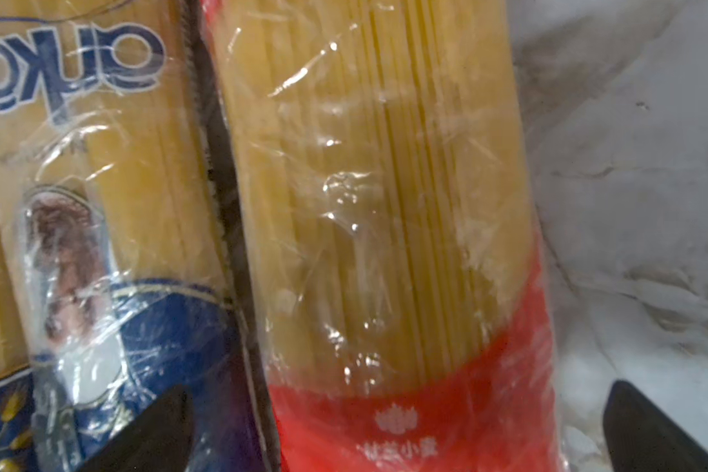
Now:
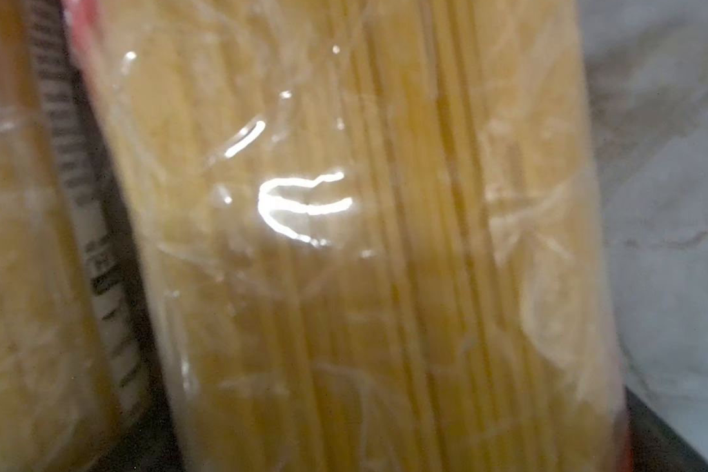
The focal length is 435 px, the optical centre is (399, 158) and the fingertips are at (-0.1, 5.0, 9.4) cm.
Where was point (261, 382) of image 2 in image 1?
[303, 232]
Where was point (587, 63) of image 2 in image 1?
[518, 42]
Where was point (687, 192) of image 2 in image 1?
[598, 138]
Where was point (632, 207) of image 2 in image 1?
[557, 148]
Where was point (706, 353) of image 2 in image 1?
[614, 258]
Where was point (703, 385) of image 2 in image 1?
[612, 282]
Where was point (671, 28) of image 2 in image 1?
[585, 22]
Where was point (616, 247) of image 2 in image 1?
[544, 176]
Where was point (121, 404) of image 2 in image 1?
[221, 250]
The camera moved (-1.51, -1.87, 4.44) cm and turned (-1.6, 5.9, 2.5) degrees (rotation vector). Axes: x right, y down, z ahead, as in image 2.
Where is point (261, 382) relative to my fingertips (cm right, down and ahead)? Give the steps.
Match in image 1: (303, 232)
Lens distortion: small
Without the rotation = (303, 232) rotated by (1.6, -5.9, -2.5) degrees = (259, 227)
Disparity in y = 227 - 382 = -155 px
Pixels from centre = 227 - 158 = 69 px
Depth = (focal length · move down - pixels from centre · move ahead) / disparity = (435 · (-1.87) - 69 · 4.44) / (-155) = (-813.45 - 306.36) / (-155) = -1119.81 / (-155) = 7.2 cm
Right of the camera ≈ -2.3 cm
Down from the camera ≈ 3.5 cm
From the fingertips = (right, down, depth) - fingertips = (-2.3, 3.5, 7.2) - (-0.1, 5.0, 9.4) = (-2.2, -1.5, -2.2) cm
Is that point where the fingertips would close? no
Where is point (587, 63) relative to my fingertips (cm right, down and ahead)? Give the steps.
Match in image 1: (518, 42)
Lens distortion: small
Without the rotation = (518, 42) rotated by (1.6, -5.9, -2.5) degrees = (466, 28)
Disparity in x = 466 - 587 = -121 px
Pixels from centre = 466 - 399 = 67 px
Depth = (focal length · move right - pixels from centre · move ahead) / disparity = (435 · (-1.51) - 67 · 4.44) / (-121) = (-656.85 - 297.48) / (-121) = -954.33 / (-121) = 7.9 cm
Right of the camera = (x - centre x) · depth / focal length = (587 - 399) · 7.9 / 435 = 3.4 cm
Down from the camera = (y - centre y) · depth / focal length = (63 - 158) · 7.9 / 435 = -1.7 cm
From the fingertips = (right, down, depth) - fingertips = (3.4, -1.7, 7.9) - (-0.1, 5.0, 9.4) = (3.5, -6.7, -1.5) cm
Is that point where the fingertips would close? no
